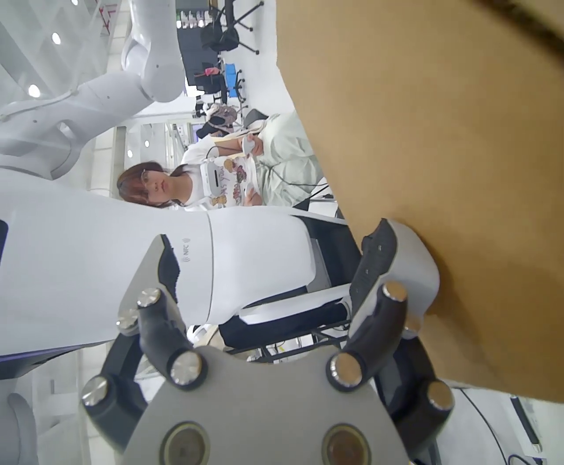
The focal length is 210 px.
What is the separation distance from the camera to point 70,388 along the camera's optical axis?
122.36 inches

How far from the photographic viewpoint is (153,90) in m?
0.435

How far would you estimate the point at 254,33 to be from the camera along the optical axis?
8.784ft

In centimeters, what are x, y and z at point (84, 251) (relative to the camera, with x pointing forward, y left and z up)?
(26.6, 24.4, -3.7)

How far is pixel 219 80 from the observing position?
3352 millimetres

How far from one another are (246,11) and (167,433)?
370.2cm

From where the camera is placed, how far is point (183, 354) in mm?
57

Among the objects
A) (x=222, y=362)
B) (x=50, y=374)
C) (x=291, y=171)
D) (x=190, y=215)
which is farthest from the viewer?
(x=50, y=374)

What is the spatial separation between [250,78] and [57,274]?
375.0 cm

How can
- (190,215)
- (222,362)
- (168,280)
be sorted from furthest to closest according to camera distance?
(190,215)
(168,280)
(222,362)

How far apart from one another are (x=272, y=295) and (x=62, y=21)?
6.737 metres

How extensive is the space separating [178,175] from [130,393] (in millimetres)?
998

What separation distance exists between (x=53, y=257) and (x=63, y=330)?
0.308ft

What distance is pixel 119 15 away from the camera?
4484 mm

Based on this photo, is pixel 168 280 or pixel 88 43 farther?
pixel 88 43

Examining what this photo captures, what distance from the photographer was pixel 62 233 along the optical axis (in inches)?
10.11

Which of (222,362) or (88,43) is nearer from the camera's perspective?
(222,362)

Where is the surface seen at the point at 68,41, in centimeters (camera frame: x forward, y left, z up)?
(385.2, 421.1, 378.1)

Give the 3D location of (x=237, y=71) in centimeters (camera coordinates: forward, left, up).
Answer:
(353.4, 60.5, 261.1)

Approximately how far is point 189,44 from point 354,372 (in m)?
4.436

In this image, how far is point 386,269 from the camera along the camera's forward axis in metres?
0.079

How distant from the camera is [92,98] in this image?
37.9 cm
